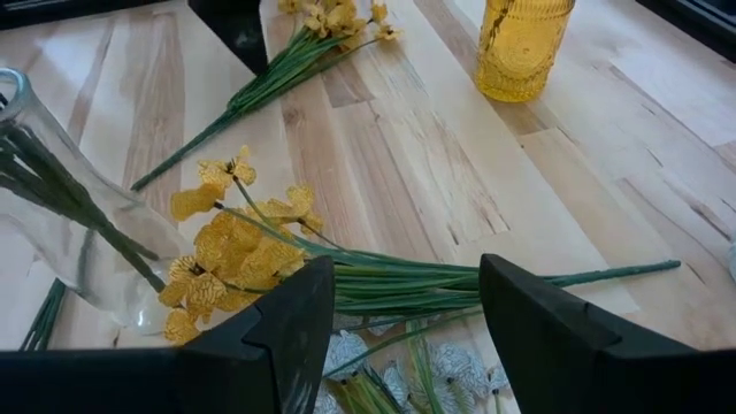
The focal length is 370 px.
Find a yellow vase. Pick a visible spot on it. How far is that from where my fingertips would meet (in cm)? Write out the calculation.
Where the fingertips would meet: at (406, 272), depth ≈ 10.9 cm
Yellow vase: at (524, 23), depth ≈ 28.3 cm
Forward = object depth - fingertip depth = 28.3 - 10.9 = 17.4 cm
Right of the fingertips ≈ 10.8 cm
Down from the fingertips ≈ -16.0 cm
Distance = sqrt(forward^2 + right^2 + down^2) = sqrt(17.4^2 + 10.8^2 + (-16.0)^2) = 26.0 cm
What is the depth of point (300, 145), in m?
0.315
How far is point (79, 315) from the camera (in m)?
0.234
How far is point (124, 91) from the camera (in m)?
0.382
